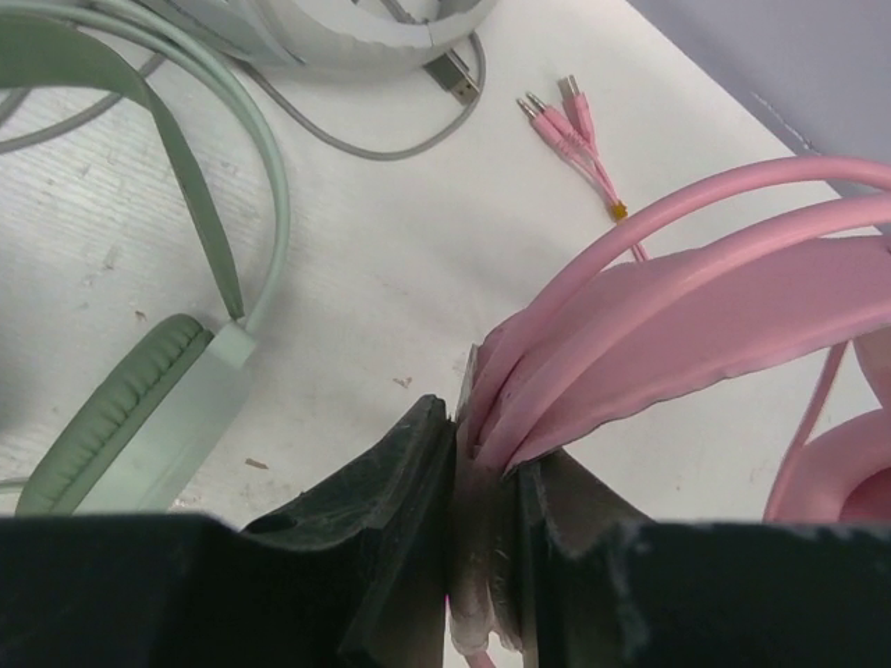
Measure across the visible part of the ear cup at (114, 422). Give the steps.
Real size ≈ 2.0 cm
Endpoints: (87, 400), (131, 436)
Apparent size = √((131 - 87)² + (436 - 400)²) = 57 px
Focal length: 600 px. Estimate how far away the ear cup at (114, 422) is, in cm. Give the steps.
Depth = focal length × real size / apparent size = 600 × 2.0 / 57 = 21.1 cm
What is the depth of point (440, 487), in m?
0.099
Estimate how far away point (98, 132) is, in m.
0.278
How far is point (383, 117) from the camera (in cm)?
33.1
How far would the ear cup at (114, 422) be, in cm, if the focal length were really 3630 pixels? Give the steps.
Depth = focal length × real size / apparent size = 3630 × 2.0 / 57 = 127.4 cm
